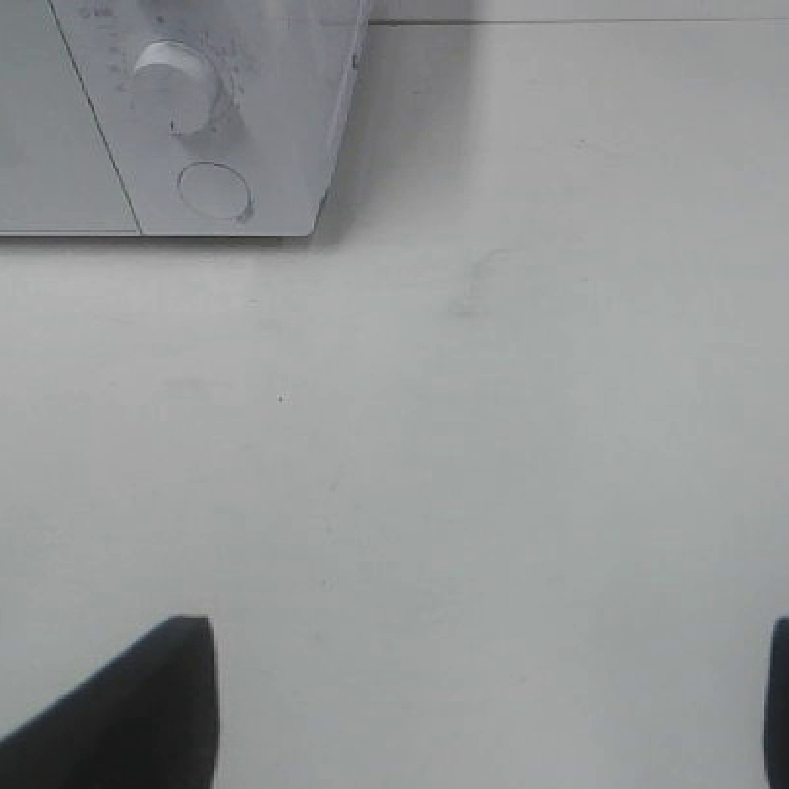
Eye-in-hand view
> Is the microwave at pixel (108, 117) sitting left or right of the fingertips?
That's left.
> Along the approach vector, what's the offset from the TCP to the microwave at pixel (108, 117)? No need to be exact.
That'd be 39 cm.
